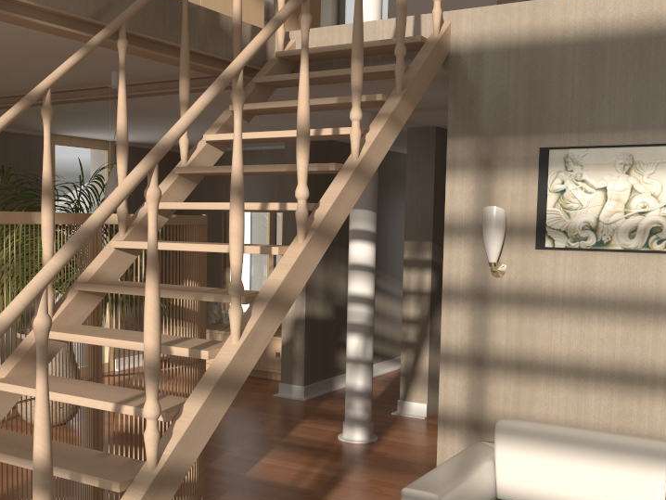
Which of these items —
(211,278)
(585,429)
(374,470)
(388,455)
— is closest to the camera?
(585,429)

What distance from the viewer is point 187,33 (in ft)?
12.9

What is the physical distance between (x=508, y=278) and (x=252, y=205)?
4.83 ft

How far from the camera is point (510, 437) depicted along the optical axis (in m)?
3.70

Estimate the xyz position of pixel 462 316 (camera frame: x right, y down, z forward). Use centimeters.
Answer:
(67, 35, 428)

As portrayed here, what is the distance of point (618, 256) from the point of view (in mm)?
3907

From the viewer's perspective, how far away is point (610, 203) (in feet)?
12.8

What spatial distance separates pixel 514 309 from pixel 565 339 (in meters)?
0.29

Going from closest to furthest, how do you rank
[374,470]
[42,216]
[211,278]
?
[42,216]
[374,470]
[211,278]

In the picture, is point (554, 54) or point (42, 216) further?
point (554, 54)

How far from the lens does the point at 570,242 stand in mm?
3995

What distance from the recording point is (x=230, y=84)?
483 cm

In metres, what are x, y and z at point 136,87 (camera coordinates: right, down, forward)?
(-1.26, -1.04, 5.25)

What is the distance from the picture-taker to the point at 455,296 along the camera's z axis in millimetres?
4295

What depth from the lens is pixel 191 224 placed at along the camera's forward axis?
4.22 metres

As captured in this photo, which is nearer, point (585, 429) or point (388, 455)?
point (585, 429)

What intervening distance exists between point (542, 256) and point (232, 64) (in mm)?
2019

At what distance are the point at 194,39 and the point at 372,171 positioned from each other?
1.27 meters

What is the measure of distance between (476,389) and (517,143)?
1.26 meters

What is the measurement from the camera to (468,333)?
168 inches

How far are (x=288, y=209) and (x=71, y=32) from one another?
1208 mm

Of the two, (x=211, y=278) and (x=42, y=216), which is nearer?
(x=42, y=216)

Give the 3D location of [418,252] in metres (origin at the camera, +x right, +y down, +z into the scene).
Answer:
(0.71, 0.03, 6.85)
